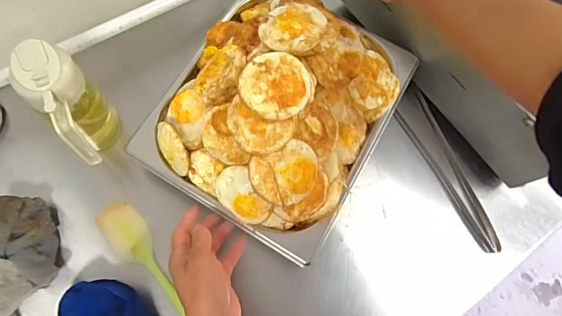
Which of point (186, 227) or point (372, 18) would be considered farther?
point (372, 18)

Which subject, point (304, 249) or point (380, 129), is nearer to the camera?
point (304, 249)

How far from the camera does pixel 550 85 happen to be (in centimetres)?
29.1

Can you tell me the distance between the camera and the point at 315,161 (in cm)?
42.9

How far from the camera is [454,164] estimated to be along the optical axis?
1.905ft

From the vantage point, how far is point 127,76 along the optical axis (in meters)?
0.695

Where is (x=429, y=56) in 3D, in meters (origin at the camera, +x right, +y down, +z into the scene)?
(0.194, -0.135, 0.541)

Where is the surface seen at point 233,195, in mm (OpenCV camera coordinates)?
(-53, 41, 447)

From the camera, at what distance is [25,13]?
0.462 metres

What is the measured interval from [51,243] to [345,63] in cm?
40.6

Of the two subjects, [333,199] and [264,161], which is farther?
[333,199]

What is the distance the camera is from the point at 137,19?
0.516m

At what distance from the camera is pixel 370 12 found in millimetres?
581

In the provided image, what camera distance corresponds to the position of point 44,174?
52.9 centimetres

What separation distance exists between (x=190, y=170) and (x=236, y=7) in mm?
238

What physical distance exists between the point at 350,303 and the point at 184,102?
0.319 meters

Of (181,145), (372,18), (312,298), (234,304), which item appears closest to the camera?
(234,304)

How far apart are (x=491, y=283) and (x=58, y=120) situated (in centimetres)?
54.7

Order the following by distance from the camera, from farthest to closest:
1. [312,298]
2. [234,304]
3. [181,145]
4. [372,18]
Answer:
[372,18] → [312,298] → [181,145] → [234,304]

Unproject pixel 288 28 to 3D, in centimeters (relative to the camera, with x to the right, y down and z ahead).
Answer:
(0.7, -13.9, 42.3)

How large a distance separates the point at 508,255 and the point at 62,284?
22.05 inches

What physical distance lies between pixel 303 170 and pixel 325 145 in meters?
0.047

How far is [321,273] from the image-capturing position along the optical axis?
1.719 ft
